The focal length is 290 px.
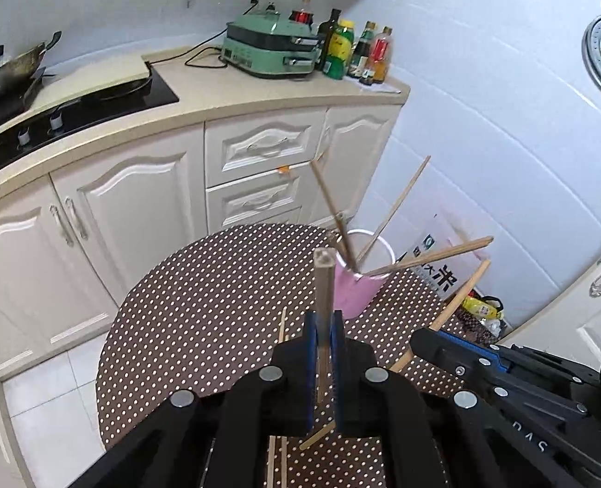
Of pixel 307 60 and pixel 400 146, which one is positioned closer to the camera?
pixel 307 60

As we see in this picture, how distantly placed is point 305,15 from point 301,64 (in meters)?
0.384

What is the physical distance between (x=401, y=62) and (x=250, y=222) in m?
0.881

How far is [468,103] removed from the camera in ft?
2.616

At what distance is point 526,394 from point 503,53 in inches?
40.84

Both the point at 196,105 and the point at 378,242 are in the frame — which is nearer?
the point at 378,242

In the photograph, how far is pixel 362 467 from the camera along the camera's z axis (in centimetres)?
26.3

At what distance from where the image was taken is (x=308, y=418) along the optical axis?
66mm

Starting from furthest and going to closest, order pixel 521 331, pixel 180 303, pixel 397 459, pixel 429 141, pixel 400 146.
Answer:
pixel 400 146 > pixel 429 141 > pixel 521 331 > pixel 180 303 > pixel 397 459

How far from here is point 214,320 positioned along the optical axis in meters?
0.367

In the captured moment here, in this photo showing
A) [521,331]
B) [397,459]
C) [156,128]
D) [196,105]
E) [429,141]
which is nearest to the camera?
[397,459]

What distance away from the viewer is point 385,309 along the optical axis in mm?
425

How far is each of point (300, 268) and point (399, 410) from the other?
0.393 metres

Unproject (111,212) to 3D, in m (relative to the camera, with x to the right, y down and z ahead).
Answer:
(-0.489, -0.081, 0.619)

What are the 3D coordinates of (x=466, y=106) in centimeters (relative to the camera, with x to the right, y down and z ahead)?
(57.9, -49.7, 81.0)

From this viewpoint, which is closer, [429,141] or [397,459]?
[397,459]

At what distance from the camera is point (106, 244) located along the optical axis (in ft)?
2.195

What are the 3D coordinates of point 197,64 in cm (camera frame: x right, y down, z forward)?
(-37.7, -63.6, 82.5)

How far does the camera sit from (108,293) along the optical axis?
0.791m

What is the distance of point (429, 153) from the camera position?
1016 millimetres

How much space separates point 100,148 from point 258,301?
48.2 cm

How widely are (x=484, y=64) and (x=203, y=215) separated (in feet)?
3.510

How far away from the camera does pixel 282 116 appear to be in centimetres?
75.6
